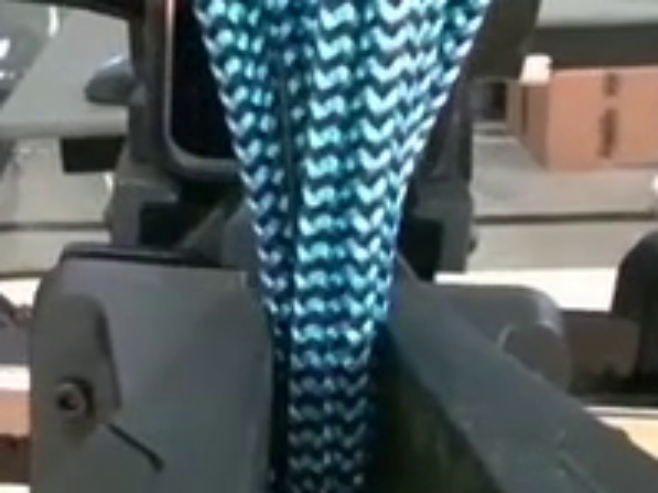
Input: distance camera the spot at (x=560, y=325)
Output: 15cm
Input: I'd like to know the distance between the spot at (x=292, y=87) and the spot at (x=160, y=249).
Output: 9cm
Input: How far are the spot at (x=166, y=140) and the spot at (x=345, y=292) from each other?
Output: 8cm
Input: Tell me how far into the scene the spot at (x=166, y=140) sits, measured from the camera.
Output: 17cm
Input: The spot at (x=345, y=292) — depth?
Output: 9cm
